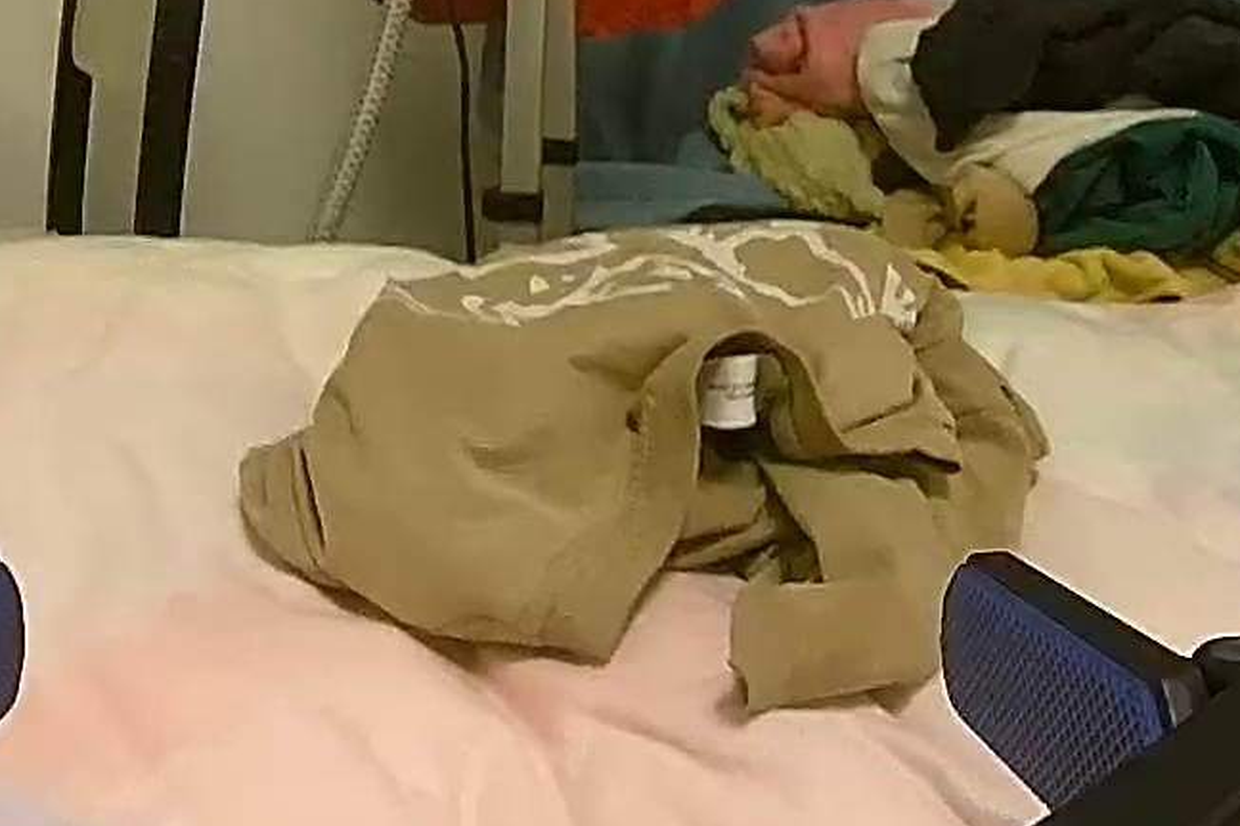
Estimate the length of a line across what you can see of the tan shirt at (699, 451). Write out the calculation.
Physical size ≈ 22.7 cm
Edges: (325, 382), (1027, 513)
Size in the image = √((1027 - 325)² + (513 - 382)²) = 714 px
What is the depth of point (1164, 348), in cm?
58.5
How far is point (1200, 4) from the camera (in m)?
1.218
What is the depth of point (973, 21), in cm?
122.1
